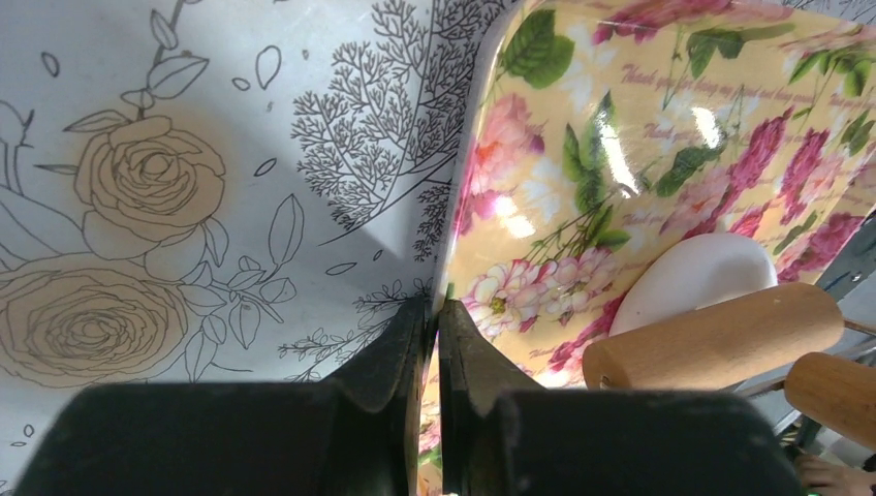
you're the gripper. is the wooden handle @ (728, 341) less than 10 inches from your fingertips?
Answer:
Yep.
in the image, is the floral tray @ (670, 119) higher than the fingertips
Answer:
Yep.
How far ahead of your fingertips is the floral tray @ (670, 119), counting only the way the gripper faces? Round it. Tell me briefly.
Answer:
Looks like 2 inches.
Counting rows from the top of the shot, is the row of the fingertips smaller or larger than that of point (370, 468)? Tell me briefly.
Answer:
The row number is smaller for the fingertips.
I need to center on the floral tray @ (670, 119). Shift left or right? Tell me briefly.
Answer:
Pretty sure it's right.
